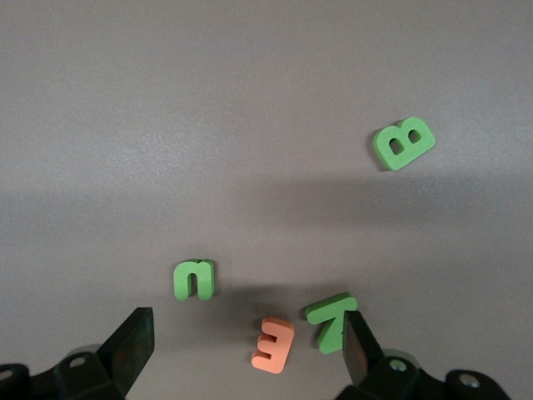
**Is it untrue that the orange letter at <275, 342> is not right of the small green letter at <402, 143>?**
no

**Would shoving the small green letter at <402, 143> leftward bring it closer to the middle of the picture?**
yes

